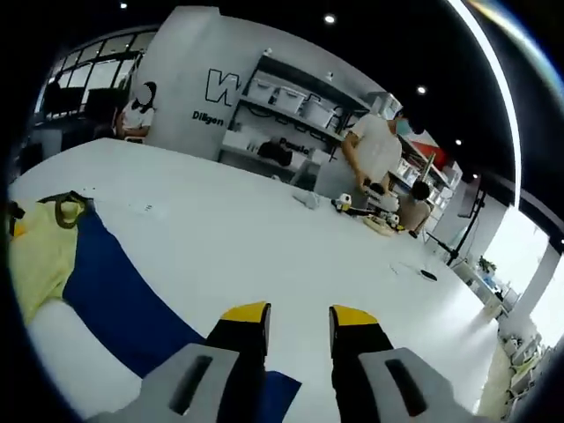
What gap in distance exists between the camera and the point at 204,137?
210.1cm

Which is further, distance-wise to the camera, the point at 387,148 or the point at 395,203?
the point at 387,148

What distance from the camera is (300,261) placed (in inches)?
15.85

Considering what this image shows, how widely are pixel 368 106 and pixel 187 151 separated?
2421mm

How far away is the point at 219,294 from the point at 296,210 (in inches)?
18.88

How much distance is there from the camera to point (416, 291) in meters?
0.479

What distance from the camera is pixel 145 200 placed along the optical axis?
0.337 m

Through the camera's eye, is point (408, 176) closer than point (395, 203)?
No

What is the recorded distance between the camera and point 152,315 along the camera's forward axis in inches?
6.05

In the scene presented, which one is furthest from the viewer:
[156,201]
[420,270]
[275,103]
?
[275,103]

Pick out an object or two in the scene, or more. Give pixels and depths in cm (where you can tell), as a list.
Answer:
- blue sleeve [114, 291]
- shelves [300, 119]: 175.3 cm

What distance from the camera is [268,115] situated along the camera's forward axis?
2.196 meters

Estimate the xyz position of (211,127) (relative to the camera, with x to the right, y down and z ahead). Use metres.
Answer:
(-1.078, -1.231, 2.071)

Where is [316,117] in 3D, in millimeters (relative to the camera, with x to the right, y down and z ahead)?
(253, -1119, 1799)

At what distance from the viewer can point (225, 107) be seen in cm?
198.9

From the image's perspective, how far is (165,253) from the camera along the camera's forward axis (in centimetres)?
25.2

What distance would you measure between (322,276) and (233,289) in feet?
0.647

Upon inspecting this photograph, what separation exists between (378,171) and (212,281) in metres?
1.323
